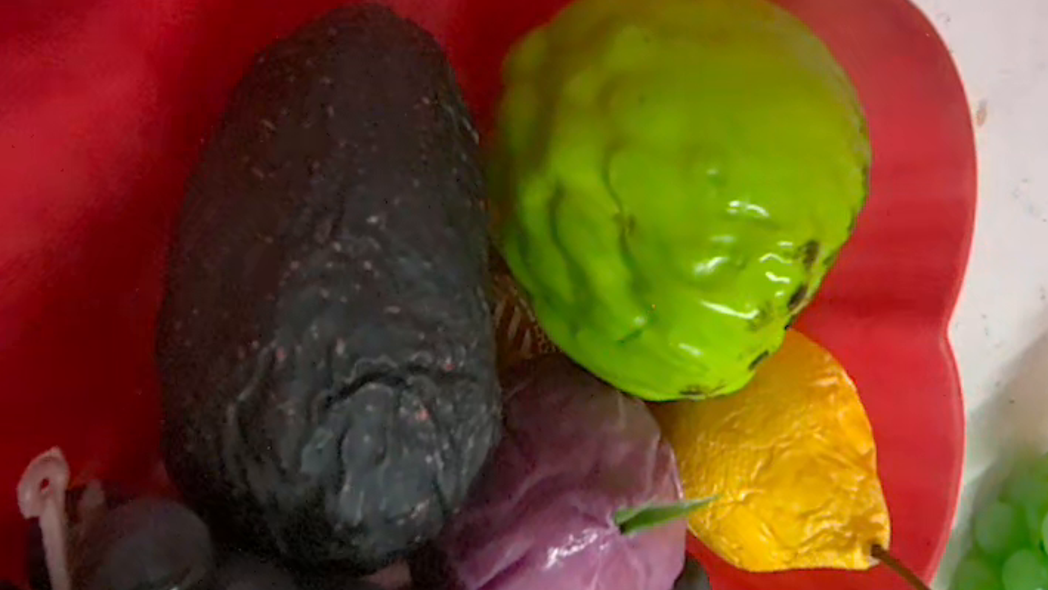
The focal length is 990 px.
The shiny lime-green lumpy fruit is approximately 3in in width.
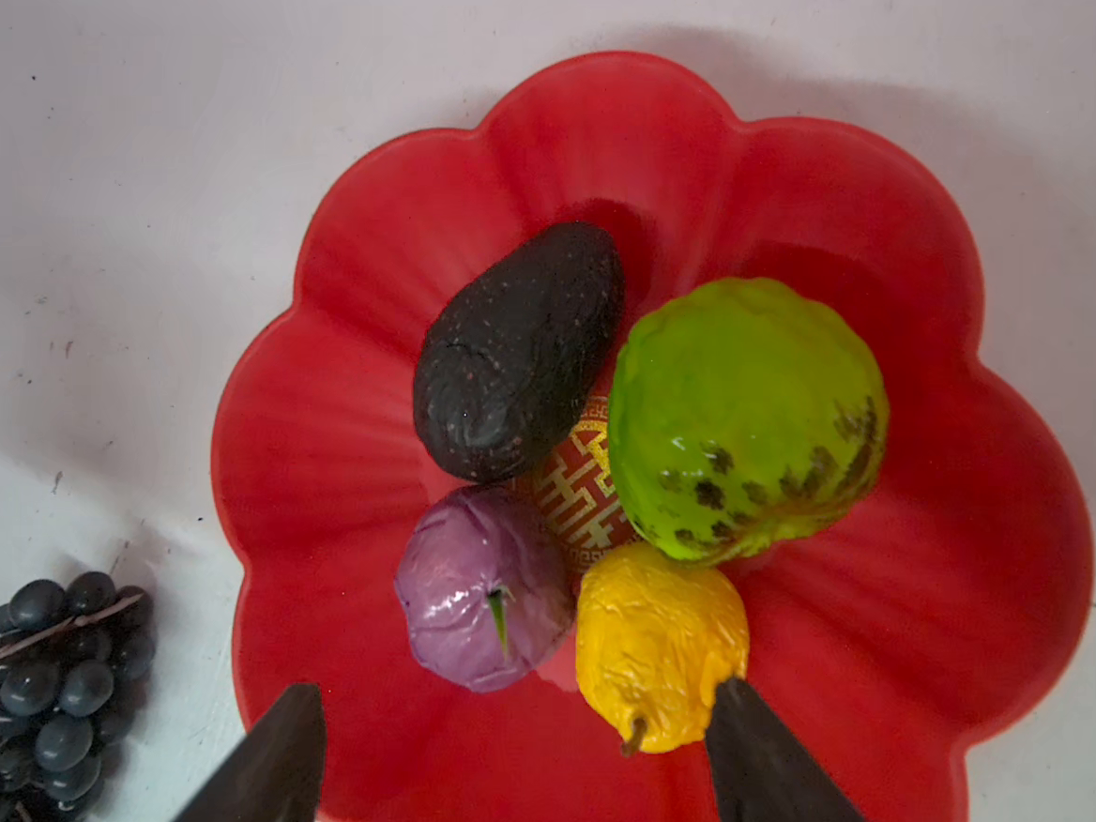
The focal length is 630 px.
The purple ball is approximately 2in in width.
